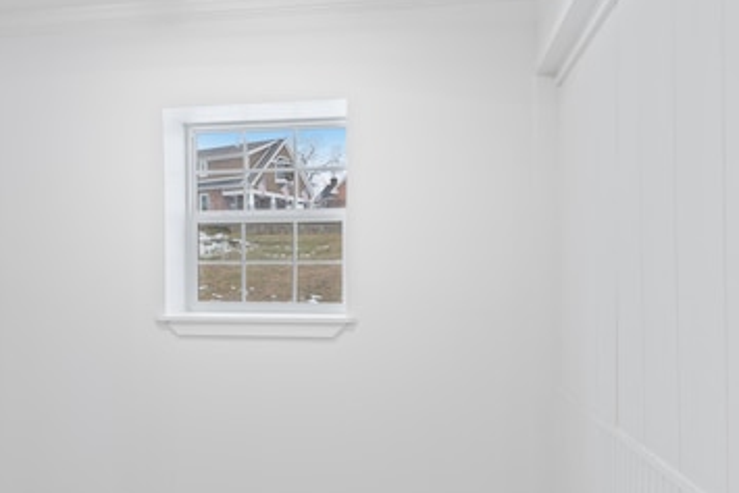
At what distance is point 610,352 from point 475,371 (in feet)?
2.97

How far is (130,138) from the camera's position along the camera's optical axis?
3035mm

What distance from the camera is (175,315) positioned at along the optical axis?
299cm

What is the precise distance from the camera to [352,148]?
2.93 meters

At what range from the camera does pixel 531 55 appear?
287cm

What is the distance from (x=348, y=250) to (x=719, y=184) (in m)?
1.82

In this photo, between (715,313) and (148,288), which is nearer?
(715,313)

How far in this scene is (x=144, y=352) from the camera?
2.97 metres

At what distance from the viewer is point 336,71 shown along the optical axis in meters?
2.96

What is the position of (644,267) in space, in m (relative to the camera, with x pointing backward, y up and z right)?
(-1.69, -0.06, 0.68)

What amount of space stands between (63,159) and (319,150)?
4.04 feet

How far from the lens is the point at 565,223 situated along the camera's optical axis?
2.66m

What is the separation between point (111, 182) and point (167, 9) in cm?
84

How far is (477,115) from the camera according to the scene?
9.44 feet

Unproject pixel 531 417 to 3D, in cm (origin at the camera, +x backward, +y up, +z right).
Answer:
(-281, -73, 68)

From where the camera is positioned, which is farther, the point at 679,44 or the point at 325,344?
the point at 325,344

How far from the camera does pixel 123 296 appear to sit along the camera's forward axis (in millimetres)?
2993

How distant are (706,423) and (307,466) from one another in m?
1.94

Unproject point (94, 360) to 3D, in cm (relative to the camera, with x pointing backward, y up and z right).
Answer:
(-299, -55, -131)

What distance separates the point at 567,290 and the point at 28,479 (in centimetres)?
263

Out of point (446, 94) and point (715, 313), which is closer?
point (715, 313)
